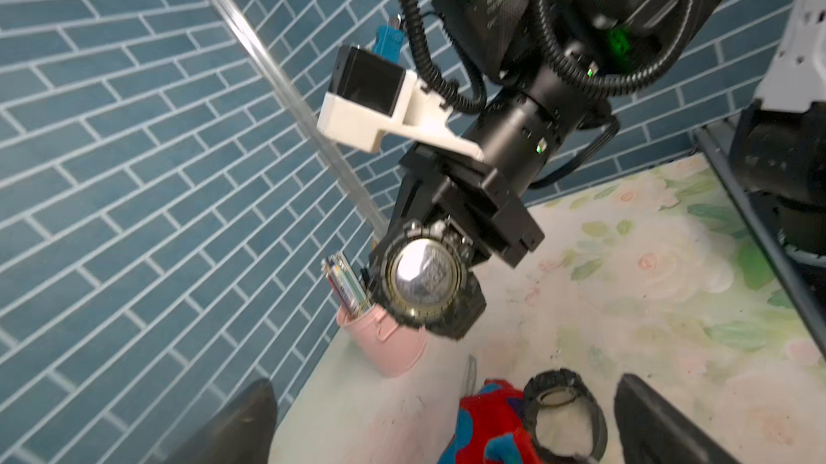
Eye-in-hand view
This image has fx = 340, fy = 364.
From the end effector fingertips to the black watch located at (424, 278) it is 3.5 inches.
